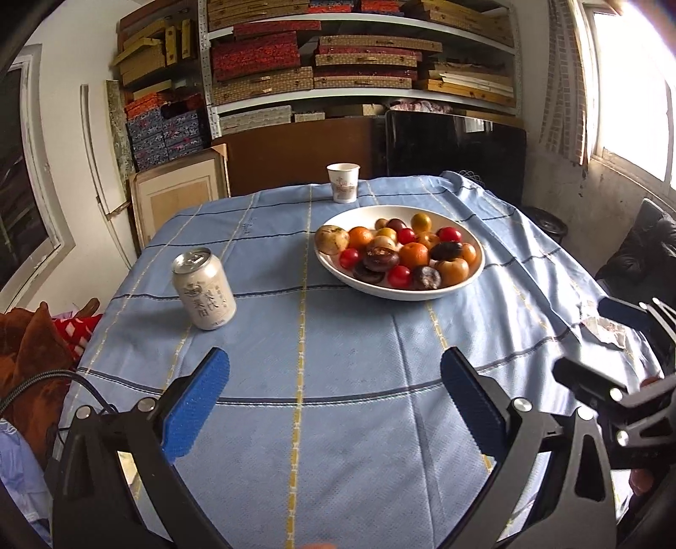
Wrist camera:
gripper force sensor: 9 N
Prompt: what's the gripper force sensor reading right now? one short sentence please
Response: the gripper force sensor reads 9 N.

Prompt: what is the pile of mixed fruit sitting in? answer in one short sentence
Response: the fruit is in a white bowl.

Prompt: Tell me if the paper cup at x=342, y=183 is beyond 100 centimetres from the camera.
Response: no

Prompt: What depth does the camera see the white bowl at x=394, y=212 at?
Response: 47.9 centimetres

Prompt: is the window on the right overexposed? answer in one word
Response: yes

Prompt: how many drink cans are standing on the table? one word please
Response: one

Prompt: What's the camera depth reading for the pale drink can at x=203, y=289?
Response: 26.6 centimetres

